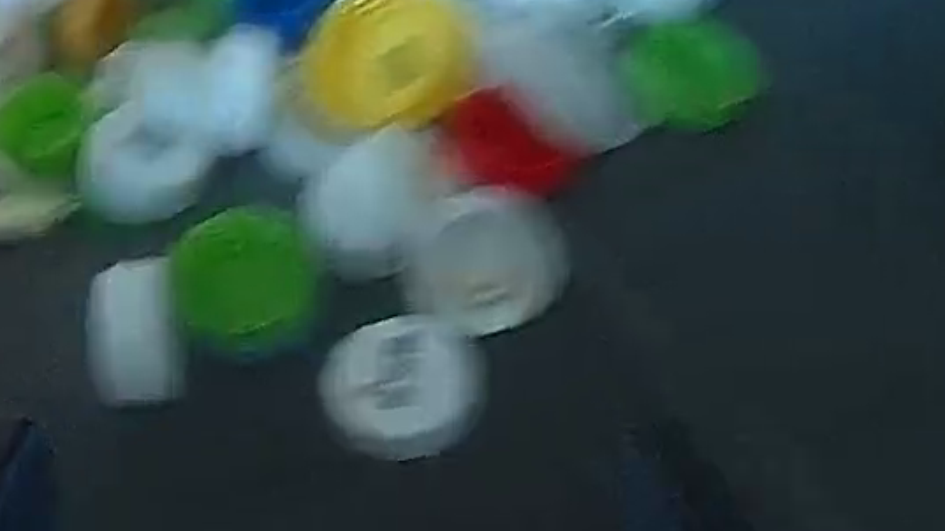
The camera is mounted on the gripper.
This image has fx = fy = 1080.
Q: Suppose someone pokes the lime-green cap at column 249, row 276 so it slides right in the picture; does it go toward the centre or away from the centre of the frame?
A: toward the centre
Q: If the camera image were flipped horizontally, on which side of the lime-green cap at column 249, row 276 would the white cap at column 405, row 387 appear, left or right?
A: left
